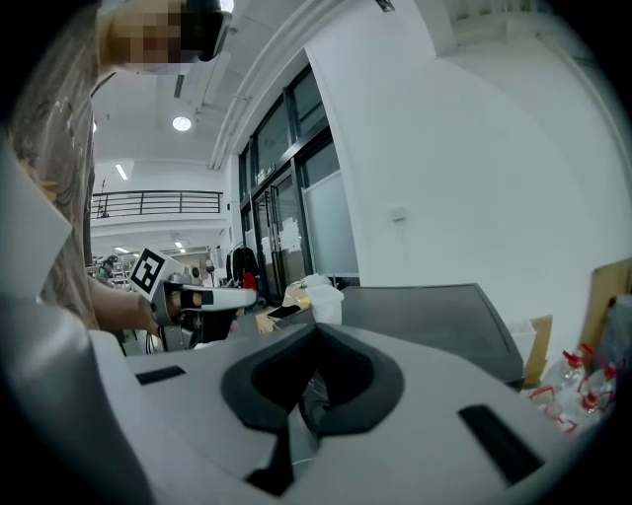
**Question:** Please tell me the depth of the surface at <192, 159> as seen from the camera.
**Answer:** 3.644 meters, roughly.

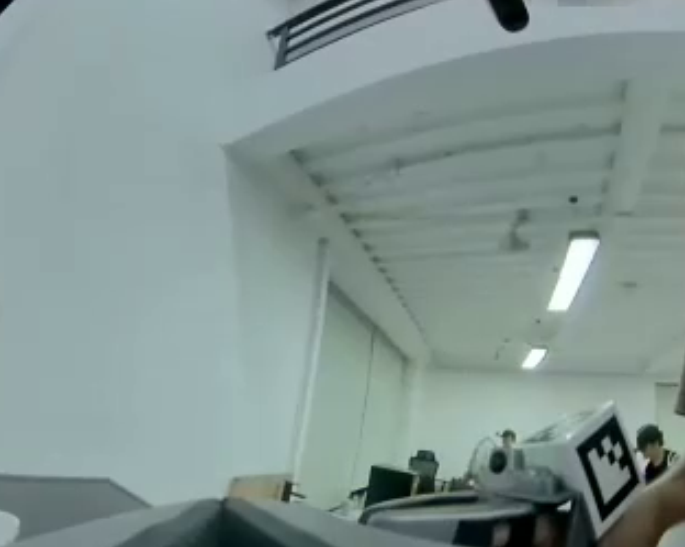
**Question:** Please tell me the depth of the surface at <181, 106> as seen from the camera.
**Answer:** 1.378 meters, roughly.

